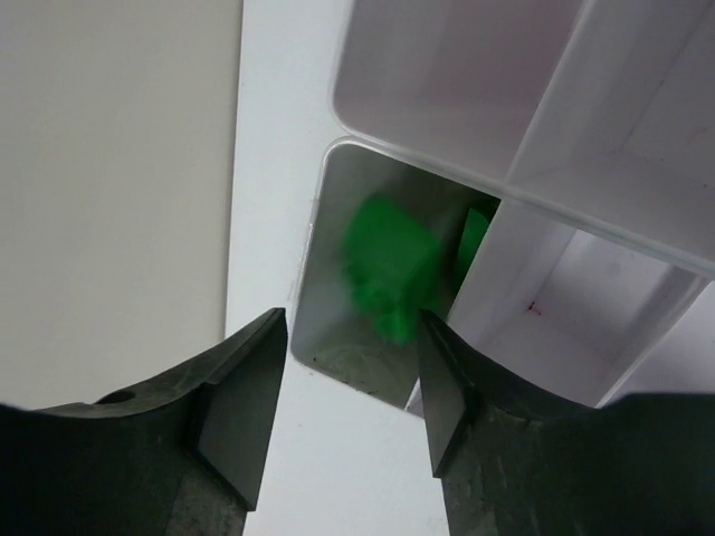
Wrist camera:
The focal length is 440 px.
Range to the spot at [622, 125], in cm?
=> That's 17.1 centimeters.
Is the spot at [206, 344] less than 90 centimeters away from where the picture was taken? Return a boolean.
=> True
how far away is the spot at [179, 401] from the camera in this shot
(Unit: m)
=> Estimated at 0.073 meters.
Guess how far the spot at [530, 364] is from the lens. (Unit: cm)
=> The depth is 20.7 centimeters.
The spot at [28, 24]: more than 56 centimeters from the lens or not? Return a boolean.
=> False
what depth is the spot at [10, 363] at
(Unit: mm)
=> Its depth is about 349 millimeters.
